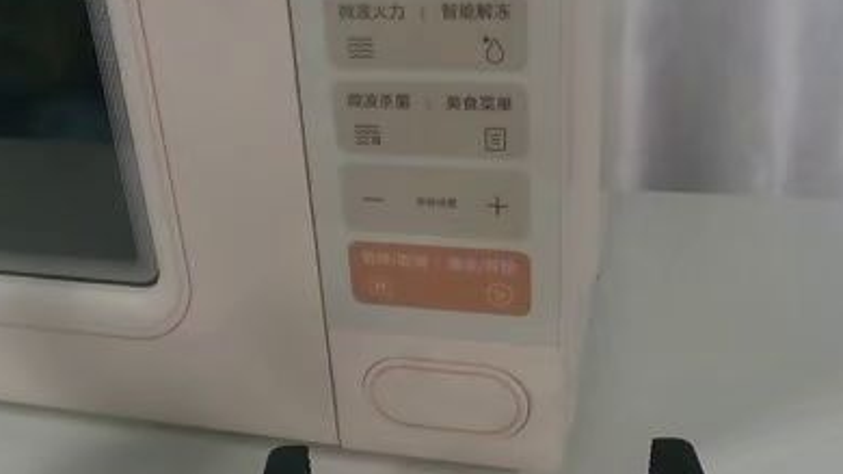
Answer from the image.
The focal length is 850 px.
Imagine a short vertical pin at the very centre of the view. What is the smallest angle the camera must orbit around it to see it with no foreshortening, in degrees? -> 28°.
